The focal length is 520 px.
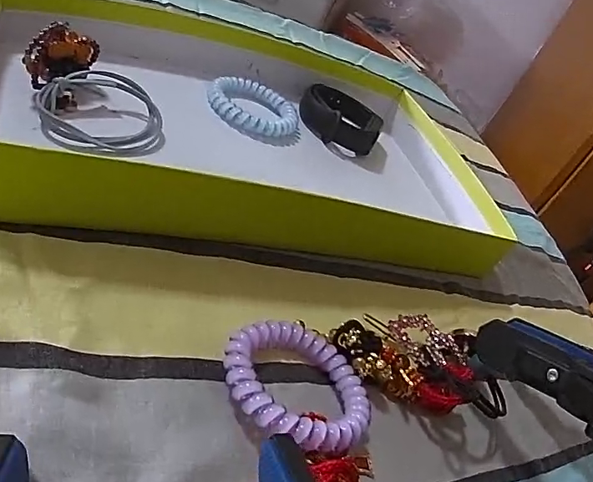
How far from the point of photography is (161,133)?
228 millimetres

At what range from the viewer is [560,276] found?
38.3cm

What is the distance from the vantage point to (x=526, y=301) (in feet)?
1.048

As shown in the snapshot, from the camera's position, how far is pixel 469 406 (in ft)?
0.703

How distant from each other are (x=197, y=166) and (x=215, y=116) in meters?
0.052

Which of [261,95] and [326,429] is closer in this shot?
[326,429]

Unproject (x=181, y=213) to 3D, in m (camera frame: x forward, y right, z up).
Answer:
(0.177, -0.040, 0.010)

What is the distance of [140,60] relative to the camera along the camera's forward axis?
0.273 meters

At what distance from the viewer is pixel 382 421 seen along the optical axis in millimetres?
181

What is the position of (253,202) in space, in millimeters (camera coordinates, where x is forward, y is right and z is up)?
(184, -15, 14)

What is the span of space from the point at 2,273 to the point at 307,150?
0.609 ft

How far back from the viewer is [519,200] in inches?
17.84

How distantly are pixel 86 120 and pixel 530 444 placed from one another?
25.9cm

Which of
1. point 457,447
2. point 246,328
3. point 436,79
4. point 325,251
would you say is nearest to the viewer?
point 246,328

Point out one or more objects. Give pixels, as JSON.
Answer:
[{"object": "amber bead bracelet", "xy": [62, 49]}, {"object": "purple coil bracelet", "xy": [296, 388]}]

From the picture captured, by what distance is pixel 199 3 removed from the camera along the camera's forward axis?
393 millimetres

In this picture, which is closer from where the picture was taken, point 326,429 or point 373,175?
point 326,429

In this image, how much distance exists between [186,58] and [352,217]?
0.152 metres
